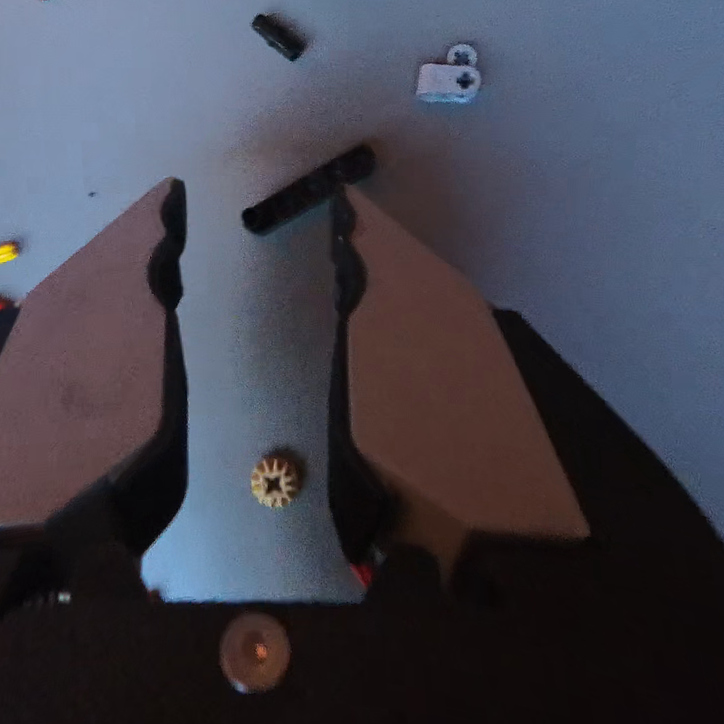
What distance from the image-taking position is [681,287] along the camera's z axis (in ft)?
0.529

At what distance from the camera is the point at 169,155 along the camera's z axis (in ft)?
0.510

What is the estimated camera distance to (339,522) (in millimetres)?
86

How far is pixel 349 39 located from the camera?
0.153 metres

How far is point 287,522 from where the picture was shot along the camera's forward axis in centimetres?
16.7

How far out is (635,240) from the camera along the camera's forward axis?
16.0cm

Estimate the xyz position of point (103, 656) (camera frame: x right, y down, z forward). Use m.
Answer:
(-0.022, 0.024, 0.052)

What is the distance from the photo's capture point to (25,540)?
62 mm

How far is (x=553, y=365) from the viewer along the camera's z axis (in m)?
0.091

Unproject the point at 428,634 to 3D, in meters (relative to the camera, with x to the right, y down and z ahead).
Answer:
(0.005, 0.023, 0.059)

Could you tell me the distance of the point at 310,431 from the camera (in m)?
0.165
